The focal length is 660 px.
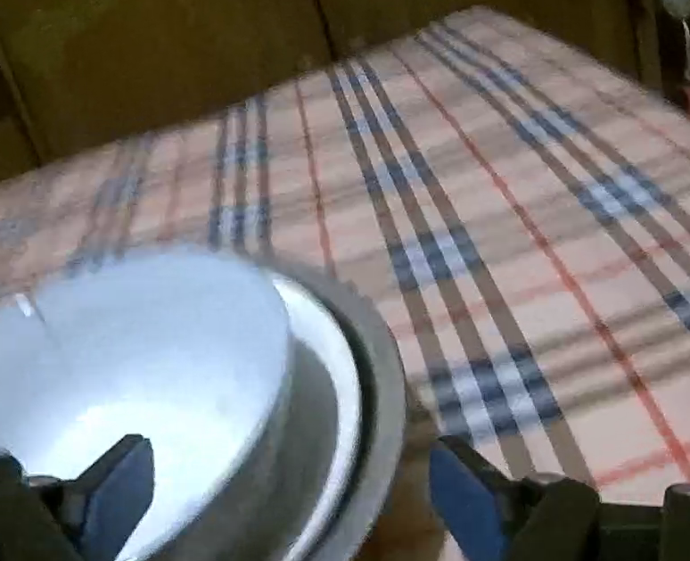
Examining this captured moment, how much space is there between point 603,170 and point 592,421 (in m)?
0.177

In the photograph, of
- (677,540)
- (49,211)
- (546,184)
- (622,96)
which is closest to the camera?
(677,540)

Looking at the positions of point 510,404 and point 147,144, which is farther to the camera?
point 147,144

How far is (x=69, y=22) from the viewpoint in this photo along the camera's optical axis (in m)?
0.696

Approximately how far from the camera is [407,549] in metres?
0.189

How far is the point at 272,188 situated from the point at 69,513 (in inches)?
14.39

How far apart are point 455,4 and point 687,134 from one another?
0.448 meters

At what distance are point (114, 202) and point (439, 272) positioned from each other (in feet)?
0.959

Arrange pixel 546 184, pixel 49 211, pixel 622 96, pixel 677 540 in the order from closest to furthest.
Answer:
pixel 677 540, pixel 546 184, pixel 622 96, pixel 49 211

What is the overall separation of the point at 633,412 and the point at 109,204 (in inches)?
16.32

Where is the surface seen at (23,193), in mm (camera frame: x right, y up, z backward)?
(-306, 85, -579)

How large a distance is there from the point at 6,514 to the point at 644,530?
8.7 cm

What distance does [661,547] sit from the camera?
0.071m

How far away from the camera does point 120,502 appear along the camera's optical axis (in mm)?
109

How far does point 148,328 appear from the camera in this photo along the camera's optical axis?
19.2 centimetres

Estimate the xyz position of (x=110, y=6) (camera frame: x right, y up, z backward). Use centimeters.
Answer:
(-26.7, 32.1, -69.3)

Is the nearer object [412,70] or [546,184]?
[546,184]

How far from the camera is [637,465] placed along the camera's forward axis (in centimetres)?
19.2

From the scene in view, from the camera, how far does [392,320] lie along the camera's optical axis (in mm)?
289

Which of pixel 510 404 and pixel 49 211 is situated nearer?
pixel 510 404

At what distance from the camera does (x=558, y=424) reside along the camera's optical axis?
215mm

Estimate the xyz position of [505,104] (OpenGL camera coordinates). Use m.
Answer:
(0.114, 0.123, -0.449)

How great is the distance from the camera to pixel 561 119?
40.7cm
